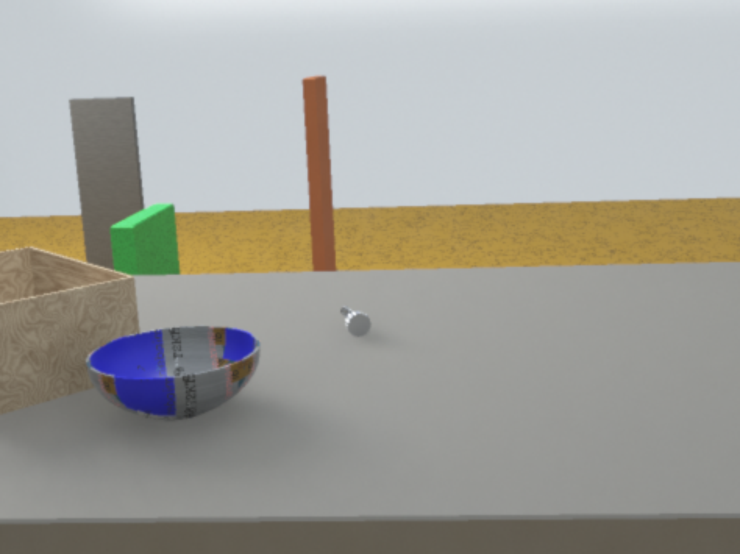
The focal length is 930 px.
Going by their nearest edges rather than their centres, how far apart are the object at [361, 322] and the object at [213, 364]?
5.8 in

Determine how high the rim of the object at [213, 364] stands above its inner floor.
1.7 in

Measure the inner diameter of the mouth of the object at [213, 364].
5.0 in

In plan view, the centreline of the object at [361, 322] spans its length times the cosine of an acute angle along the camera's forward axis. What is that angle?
15 deg

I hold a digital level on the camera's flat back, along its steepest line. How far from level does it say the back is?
77 deg

